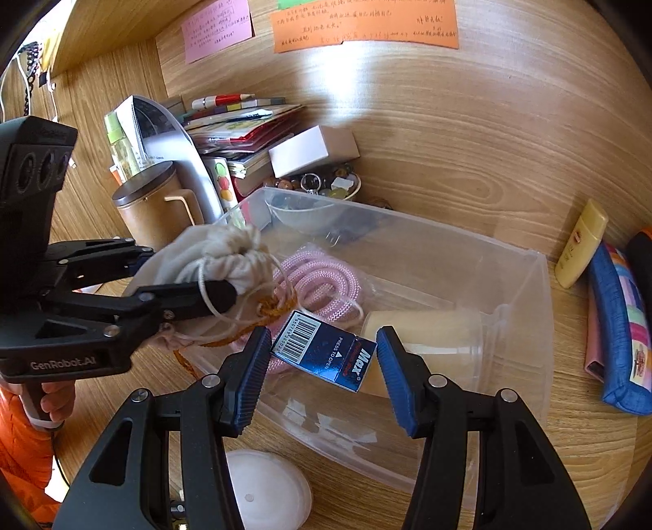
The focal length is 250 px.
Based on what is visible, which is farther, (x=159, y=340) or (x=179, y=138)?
(x=179, y=138)

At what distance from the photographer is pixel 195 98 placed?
0.310 metres

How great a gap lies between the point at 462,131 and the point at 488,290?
0.529ft

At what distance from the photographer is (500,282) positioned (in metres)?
0.161

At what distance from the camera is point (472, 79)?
0.155 m

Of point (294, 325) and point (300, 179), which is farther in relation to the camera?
point (300, 179)

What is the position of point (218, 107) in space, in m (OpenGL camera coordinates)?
(-0.134, 0.213, -0.257)

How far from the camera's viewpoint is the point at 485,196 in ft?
0.755

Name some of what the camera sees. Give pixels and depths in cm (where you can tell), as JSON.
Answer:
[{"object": "bowl", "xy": [318, 188]}, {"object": "white round lid", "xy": [269, 489]}, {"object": "pale yellow cup", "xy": [428, 338], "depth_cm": 11.8}, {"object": "pink coiled rope", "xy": [322, 281]}]

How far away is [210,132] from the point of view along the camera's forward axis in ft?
0.705

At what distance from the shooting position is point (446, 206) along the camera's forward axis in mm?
264

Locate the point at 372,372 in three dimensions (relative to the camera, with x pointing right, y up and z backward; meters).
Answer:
(0.027, -0.054, -0.124)

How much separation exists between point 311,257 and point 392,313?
0.103 metres

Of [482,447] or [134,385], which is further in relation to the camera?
[134,385]

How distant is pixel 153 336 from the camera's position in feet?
0.307

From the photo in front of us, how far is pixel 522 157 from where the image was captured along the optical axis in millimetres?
178

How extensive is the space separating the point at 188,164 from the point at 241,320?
215 millimetres

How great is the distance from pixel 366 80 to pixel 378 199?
5.84 inches
